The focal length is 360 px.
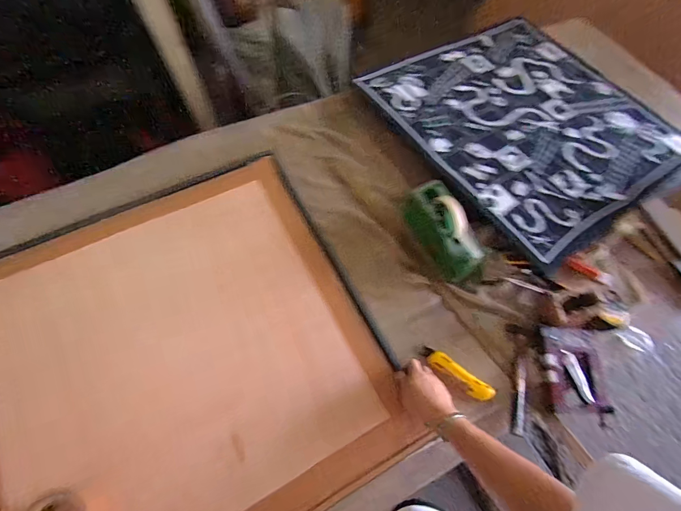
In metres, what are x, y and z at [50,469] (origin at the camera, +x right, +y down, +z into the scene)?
(-0.484, 0.359, 0.604)

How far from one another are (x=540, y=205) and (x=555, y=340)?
12.18 inches

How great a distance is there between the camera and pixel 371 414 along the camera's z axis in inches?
25.27

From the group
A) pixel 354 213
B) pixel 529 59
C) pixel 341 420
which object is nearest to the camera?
pixel 341 420

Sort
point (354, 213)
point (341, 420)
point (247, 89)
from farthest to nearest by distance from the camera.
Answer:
point (247, 89) → point (354, 213) → point (341, 420)

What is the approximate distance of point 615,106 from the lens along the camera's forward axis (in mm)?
1017

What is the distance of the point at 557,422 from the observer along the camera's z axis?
0.623 m

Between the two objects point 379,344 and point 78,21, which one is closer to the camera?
point 379,344

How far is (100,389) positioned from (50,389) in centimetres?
7.8

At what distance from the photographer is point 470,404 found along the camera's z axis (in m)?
0.665

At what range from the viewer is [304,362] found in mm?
692

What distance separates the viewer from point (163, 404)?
2.251 feet

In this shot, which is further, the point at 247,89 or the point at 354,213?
the point at 247,89

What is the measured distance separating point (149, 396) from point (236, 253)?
1.065ft

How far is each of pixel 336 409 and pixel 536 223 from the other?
1.883ft

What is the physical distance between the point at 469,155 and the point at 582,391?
1.847 ft

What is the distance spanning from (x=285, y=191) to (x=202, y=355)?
407mm

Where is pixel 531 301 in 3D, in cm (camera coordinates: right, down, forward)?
(39.4, 9.6, 71.5)

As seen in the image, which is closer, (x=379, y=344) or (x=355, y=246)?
(x=379, y=344)

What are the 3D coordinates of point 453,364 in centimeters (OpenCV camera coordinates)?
(21.9, 21.1, 67.1)

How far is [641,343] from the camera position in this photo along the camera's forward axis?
0.700m

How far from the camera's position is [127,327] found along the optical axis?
0.741 m

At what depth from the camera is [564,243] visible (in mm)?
755
